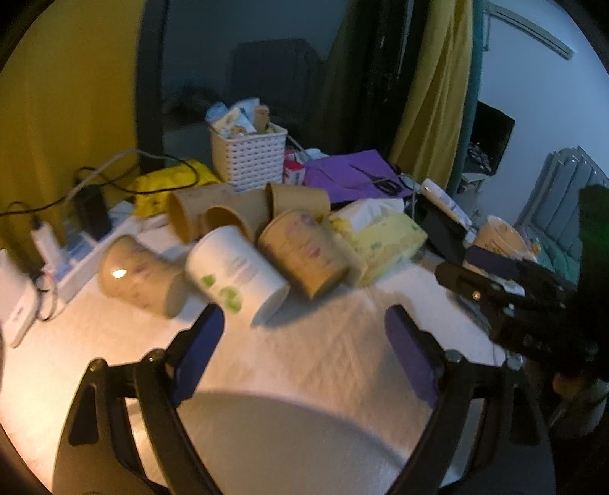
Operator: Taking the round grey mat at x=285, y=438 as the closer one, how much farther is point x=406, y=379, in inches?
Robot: Roughly 2.0 in
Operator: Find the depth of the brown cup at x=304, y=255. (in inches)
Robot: Roughly 8.9 in
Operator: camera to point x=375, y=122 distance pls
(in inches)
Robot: Roughly 31.9 in
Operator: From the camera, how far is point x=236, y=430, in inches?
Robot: Roughly 5.4 in
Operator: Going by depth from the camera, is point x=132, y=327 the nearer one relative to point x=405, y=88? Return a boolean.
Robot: True
